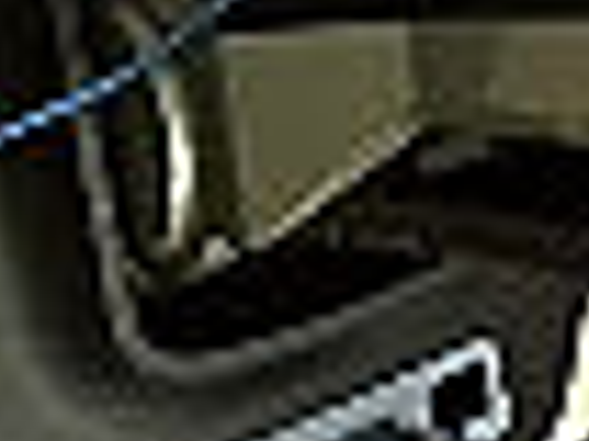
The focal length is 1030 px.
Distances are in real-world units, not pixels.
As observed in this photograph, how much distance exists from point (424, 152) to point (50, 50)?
0.507 ft

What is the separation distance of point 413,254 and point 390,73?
0.226 metres

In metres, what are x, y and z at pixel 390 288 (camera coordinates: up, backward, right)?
(-0.031, -0.492, 0.044)

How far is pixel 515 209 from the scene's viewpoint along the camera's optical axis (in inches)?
11.77

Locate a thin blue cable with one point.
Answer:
(62, 107)

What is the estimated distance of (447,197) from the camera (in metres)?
0.318

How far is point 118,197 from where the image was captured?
15.65 inches

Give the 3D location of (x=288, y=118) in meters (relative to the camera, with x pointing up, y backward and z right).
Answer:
(0.033, -0.329, -0.002)

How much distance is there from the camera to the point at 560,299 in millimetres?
591

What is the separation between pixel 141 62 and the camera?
0.350 m

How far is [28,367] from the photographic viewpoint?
41.3cm

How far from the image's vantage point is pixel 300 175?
33.2 centimetres

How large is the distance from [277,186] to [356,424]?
0.700ft

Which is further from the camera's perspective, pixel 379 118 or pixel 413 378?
pixel 413 378

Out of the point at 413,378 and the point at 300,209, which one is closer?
the point at 300,209

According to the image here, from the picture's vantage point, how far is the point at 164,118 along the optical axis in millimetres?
359

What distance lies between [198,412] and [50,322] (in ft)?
0.280
